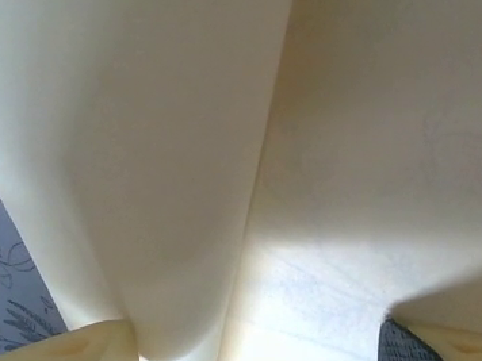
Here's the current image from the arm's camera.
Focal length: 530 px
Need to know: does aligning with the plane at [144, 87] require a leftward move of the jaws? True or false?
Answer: True.
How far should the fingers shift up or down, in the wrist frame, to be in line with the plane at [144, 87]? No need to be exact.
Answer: According to the wrist camera, the plane at [144, 87] sits relative to the claw's center line at 44mm up.
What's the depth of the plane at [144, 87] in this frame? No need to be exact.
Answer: The camera sees the plane at [144, 87] at a depth of 85mm.
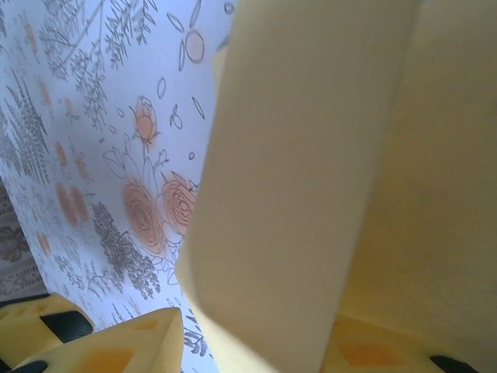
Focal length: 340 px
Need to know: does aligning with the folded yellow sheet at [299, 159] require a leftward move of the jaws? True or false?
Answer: False.
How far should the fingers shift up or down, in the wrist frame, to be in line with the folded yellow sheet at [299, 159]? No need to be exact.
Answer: According to the wrist camera, the folded yellow sheet at [299, 159] sits relative to the claw's center line at 47mm up.
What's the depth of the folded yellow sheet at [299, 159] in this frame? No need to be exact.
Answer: The camera sees the folded yellow sheet at [299, 159] at a depth of 74mm.
